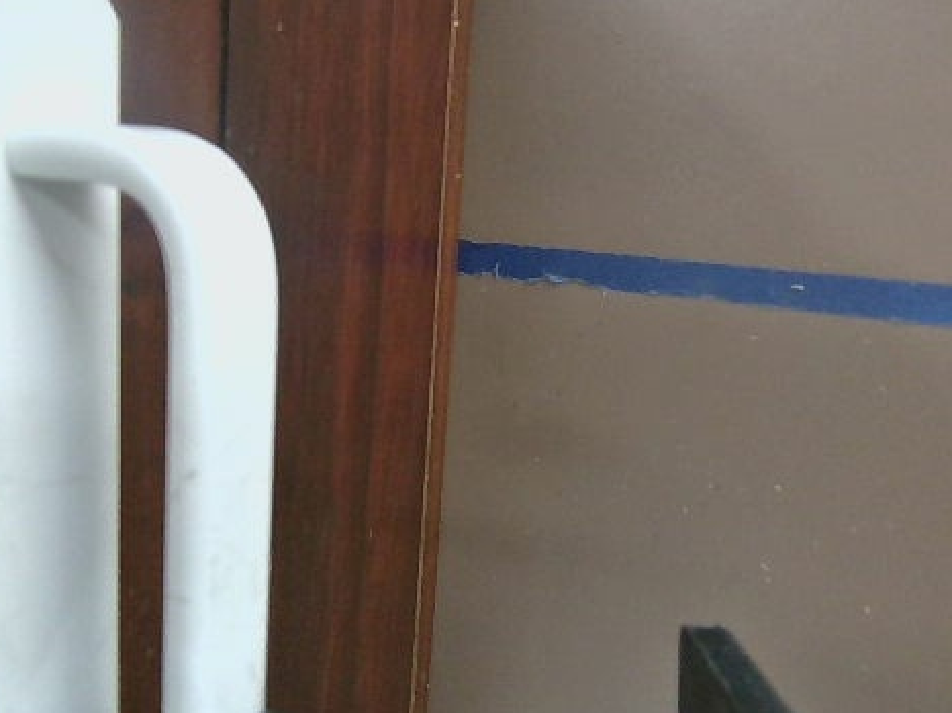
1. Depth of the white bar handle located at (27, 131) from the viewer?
around 4.4 inches
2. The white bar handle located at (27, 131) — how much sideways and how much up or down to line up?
left: 2.2 inches, up: 3.4 inches
